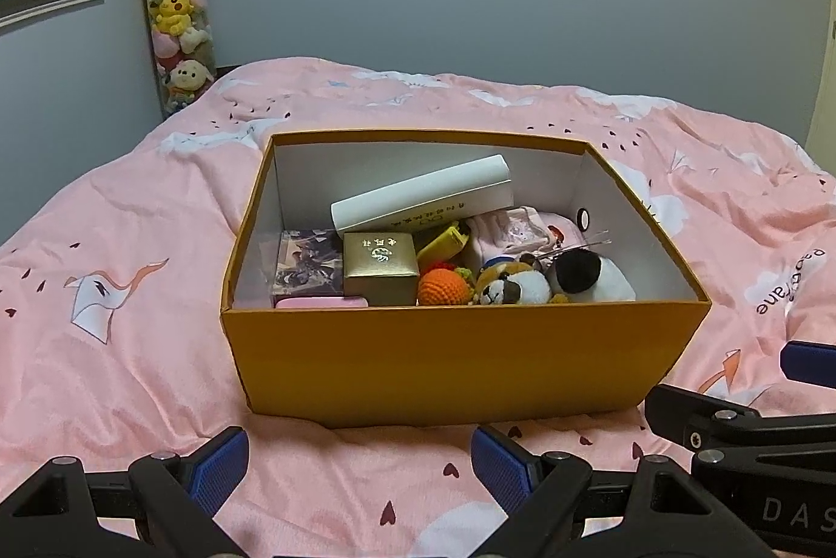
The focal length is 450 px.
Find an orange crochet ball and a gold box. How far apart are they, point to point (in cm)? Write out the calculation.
Orange crochet ball: at (443, 289), depth ≈ 30.4 cm
Gold box: at (380, 269), depth ≈ 31.1 cm
Difference in the image plane ≈ 4.5 cm
Depth difference = 31.1 - 30.4 = 0.7 cm
Straight-line distance = sqrt(difference in the image plane^2 + depth difference^2) = sqrt(4.5^2 + 0.7^2) = 4.6 cm
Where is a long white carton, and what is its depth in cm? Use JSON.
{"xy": [419, 193], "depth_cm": 32.8}
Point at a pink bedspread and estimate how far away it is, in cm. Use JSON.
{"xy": [54, 315], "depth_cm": 30.4}
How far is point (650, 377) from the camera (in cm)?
22.8
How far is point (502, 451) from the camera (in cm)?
11.0
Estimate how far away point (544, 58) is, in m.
1.210
